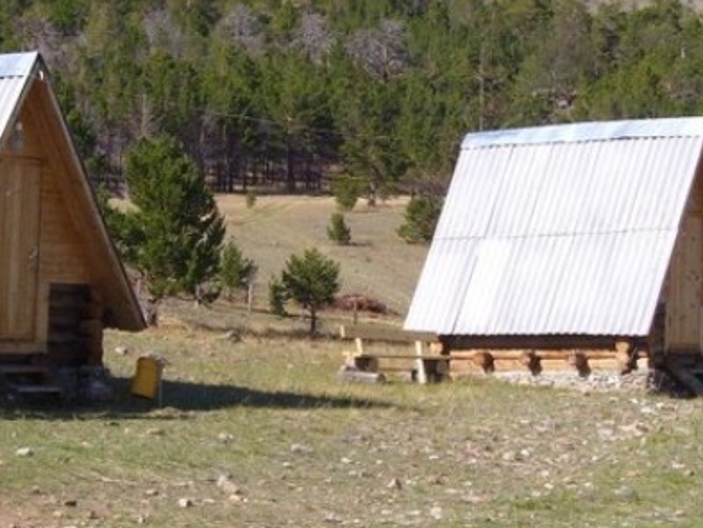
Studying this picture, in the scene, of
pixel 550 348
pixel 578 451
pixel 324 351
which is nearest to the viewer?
pixel 578 451

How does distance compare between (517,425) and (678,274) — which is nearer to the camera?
(517,425)

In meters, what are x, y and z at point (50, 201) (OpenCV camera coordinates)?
(-4.39, -0.92, 30.71)

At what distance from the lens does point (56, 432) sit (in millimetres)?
25062

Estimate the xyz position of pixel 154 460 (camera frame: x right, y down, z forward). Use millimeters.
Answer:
(-2119, 2118, 22709)

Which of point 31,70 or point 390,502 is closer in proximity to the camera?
point 390,502

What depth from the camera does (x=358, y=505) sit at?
20635 millimetres

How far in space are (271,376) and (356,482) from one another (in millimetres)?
14399

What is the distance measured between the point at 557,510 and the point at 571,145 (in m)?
20.6

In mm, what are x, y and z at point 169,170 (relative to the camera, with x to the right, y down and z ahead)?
(-4742, -2417, 54588)

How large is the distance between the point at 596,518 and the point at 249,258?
58463 mm

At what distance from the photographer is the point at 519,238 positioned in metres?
39.5

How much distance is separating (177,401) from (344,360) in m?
9.99

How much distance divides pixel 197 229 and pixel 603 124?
17.6 meters

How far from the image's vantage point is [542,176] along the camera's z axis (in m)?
40.3

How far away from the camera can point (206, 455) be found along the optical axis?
2363 centimetres

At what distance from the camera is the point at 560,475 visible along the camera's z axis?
2384 centimetres

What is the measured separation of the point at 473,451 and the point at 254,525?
7.41 metres

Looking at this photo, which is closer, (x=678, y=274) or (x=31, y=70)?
(x=31, y=70)

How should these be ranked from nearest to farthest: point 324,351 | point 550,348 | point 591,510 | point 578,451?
point 591,510 < point 578,451 < point 550,348 < point 324,351

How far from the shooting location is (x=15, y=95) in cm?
2942

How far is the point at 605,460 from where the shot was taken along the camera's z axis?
25410 millimetres

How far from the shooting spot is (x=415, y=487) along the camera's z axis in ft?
72.8
